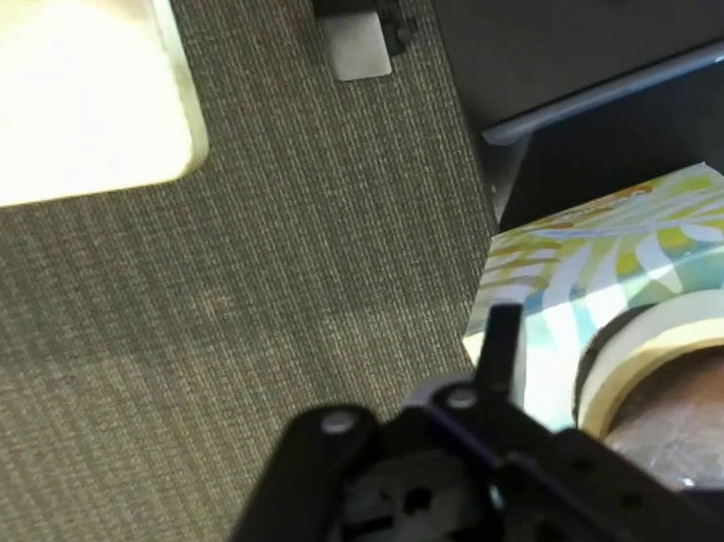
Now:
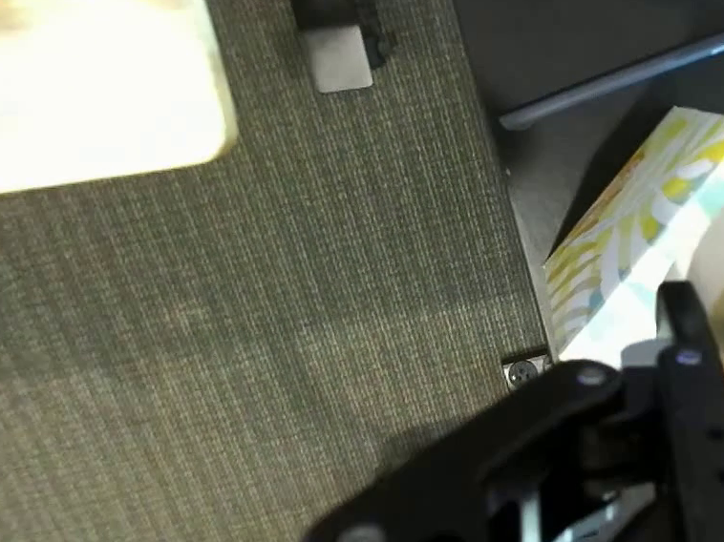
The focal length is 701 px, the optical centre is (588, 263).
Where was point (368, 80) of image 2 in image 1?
[387, 68]
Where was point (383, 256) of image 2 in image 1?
[404, 246]
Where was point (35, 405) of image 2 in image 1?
[70, 388]
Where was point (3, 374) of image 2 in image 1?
[38, 358]
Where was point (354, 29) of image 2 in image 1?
[373, 16]
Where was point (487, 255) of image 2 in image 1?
hidden
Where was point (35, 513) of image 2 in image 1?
[73, 491]
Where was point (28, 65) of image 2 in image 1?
out of view
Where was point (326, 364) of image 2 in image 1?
[349, 353]
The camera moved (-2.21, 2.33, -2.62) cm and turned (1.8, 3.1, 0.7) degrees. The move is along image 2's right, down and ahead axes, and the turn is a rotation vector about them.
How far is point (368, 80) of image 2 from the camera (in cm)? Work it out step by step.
Same point in image 1: (387, 68)
Lens distortion: small
Without the rotation = (387, 68) rotated by (-1.8, -3.1, -0.7) degrees = (345, 91)
Shift in x = 345 - 368 = -23 px
Pixels from centre = 345 - 588 = -243 px
Depth = (focal length * move right - pixels from centre * move ahead) / shift = (701 * (-2.21) - (-243) * (-2.62)) / (-23) = (-1549.21 - 636.66) / (-23) = -2185.87 / (-23) = 95.0 cm
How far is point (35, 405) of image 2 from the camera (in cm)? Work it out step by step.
Same point in image 1: (70, 388)
Lens distortion: small
Without the rotation = (70, 388) rotated by (-1.8, -3.1, -0.7) degrees = (7, 424)
Shift in x = 7 - 35 = -28 px
Pixels from centre = 7 - 588 = -581 px
Depth = (focal length * move right - pixels from centre * move ahead) / shift = (701 * (-2.21) - (-581) * (-2.62)) / (-28) = (-1549.21 - 1522.22) / (-28) = -3071.43 / (-28) = 109.7 cm
